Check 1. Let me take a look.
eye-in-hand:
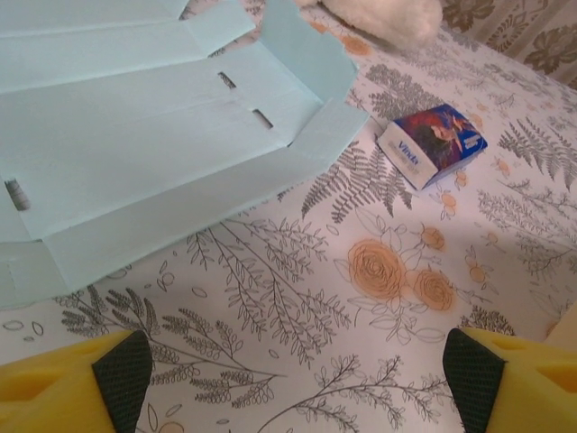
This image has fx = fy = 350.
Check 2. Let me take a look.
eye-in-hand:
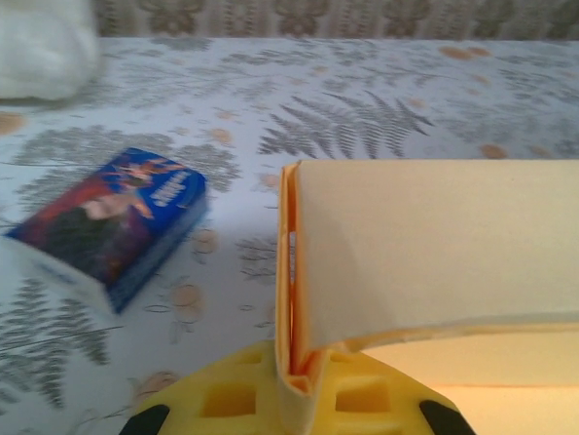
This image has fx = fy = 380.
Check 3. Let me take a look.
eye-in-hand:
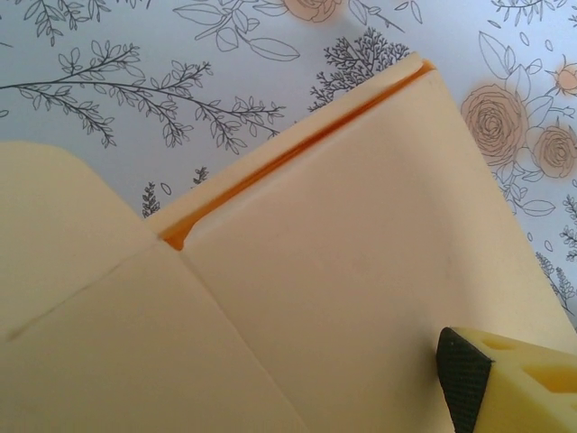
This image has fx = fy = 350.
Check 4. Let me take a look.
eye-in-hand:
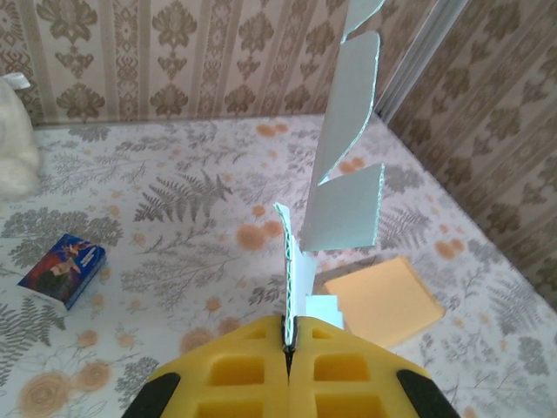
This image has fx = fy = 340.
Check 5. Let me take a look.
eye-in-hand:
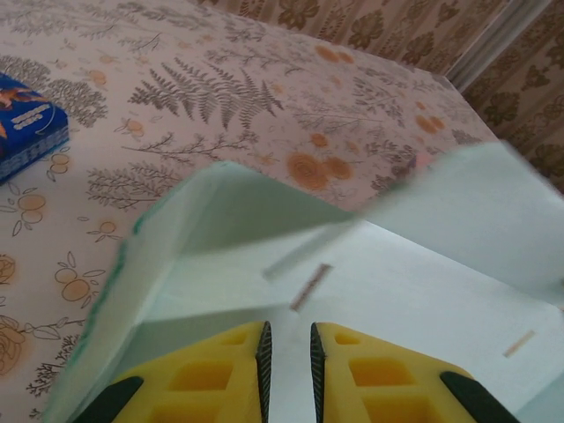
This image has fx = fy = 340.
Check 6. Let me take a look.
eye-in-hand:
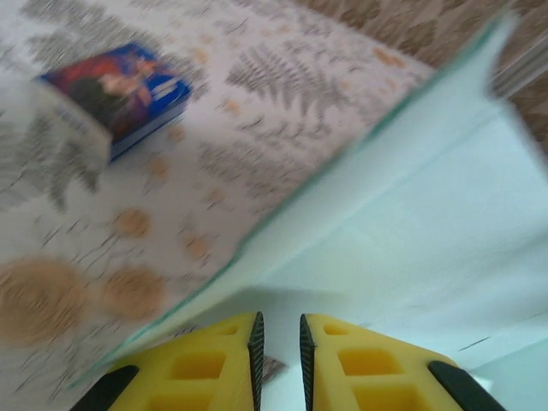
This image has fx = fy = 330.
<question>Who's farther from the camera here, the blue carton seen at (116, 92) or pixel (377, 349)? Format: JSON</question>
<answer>{"result": "blue carton seen at (116, 92)"}</answer>
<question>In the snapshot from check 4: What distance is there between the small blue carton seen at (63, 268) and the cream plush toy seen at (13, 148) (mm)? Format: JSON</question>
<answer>{"result_mm": 168}</answer>
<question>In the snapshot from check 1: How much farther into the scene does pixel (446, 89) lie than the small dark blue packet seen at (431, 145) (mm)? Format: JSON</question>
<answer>{"result_mm": 109}</answer>
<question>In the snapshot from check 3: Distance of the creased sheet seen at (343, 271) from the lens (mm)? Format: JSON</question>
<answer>{"result_mm": 88}</answer>
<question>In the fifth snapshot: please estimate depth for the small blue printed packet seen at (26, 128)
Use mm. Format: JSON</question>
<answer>{"result_mm": 192}</answer>
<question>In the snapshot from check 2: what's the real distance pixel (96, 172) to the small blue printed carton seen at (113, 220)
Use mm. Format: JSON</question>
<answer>{"result_mm": 38}</answer>
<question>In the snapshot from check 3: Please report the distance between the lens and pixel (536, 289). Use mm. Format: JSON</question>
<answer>{"result_mm": 122}</answer>
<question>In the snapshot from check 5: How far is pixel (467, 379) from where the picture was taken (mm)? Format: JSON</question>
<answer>{"result_mm": 60}</answer>
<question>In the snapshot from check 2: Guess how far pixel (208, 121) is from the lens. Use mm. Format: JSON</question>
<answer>{"result_mm": 274}</answer>
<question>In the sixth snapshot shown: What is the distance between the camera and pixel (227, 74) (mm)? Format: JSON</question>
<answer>{"result_mm": 296}</answer>
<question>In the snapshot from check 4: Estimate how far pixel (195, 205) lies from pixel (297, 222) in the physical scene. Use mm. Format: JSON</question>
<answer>{"result_mm": 164}</answer>
